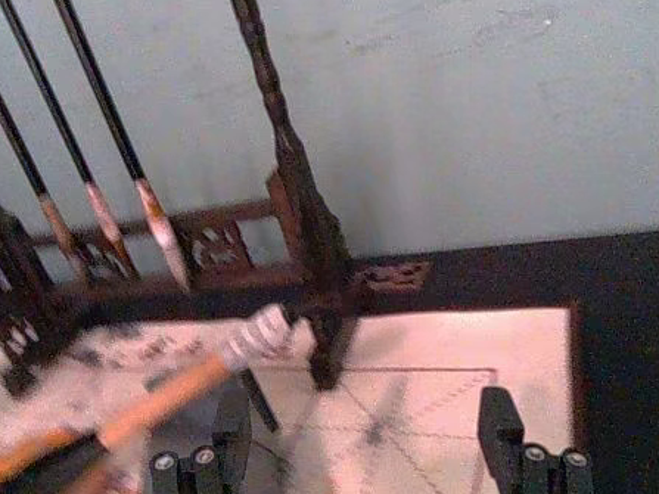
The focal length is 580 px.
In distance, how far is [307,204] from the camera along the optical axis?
0.342 m

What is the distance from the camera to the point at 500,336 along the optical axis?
34.3 cm

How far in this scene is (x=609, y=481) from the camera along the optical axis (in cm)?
24.8

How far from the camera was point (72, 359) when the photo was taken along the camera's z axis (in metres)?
0.475

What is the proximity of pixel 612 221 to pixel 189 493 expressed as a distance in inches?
14.42

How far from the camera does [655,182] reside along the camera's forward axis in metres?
0.385

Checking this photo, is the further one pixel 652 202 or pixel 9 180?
pixel 9 180

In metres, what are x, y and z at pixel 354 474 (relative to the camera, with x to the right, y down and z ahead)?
(0.012, 0.110, 0.285)

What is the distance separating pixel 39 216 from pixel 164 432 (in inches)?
16.79

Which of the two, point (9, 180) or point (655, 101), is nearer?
point (655, 101)

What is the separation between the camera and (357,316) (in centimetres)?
39.8

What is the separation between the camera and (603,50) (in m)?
0.356

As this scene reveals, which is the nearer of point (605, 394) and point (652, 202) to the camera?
point (605, 394)

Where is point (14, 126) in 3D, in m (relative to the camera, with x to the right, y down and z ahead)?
(-0.204, -0.079, 0.374)

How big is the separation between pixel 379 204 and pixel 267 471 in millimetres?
241

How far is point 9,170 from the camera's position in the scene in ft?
1.915

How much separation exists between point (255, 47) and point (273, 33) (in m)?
0.124

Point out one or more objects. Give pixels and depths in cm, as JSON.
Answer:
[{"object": "brush", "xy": [167, 401], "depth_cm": 26.8}]
